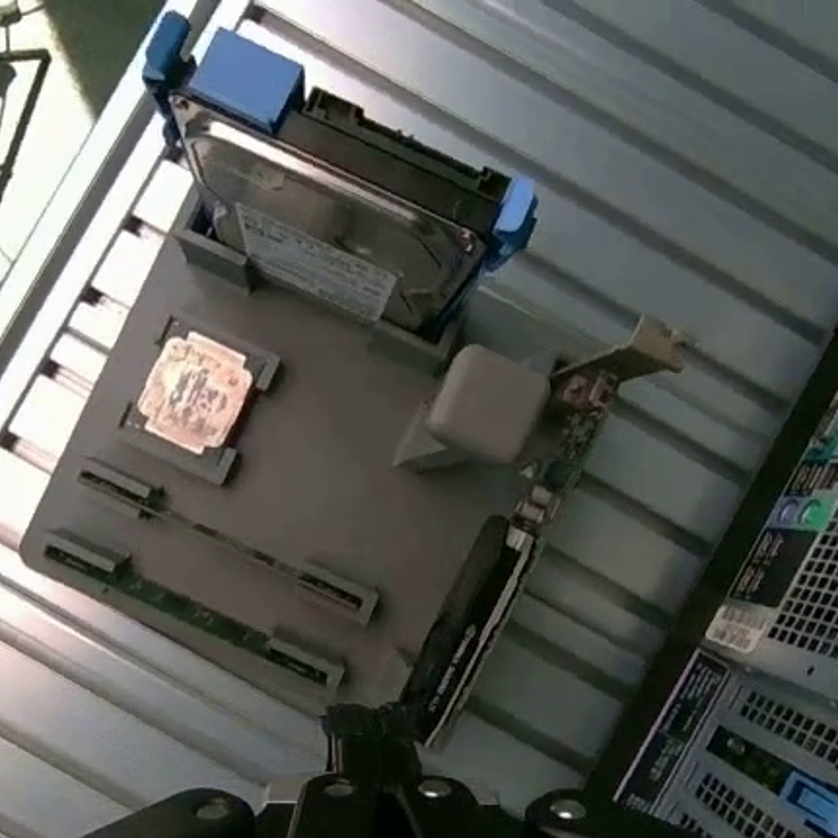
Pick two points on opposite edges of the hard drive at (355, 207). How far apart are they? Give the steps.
Real span ≈ 10.8 cm
Edges: (164, 112), (482, 271)
Span in pixels = √((482 − 164)² + (271 − 112)²) = 356 px
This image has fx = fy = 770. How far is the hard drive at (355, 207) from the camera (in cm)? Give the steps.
Depth = focal length × real span / span in pixels = 770 × 10.8 / 356 = 23.4 cm
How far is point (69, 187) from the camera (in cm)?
36.5
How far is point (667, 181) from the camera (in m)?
0.372
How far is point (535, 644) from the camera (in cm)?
36.9
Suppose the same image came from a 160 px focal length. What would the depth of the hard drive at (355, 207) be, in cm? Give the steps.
Depth = focal length × real span / span in pixels = 160 × 10.8 / 356 = 4.9 cm
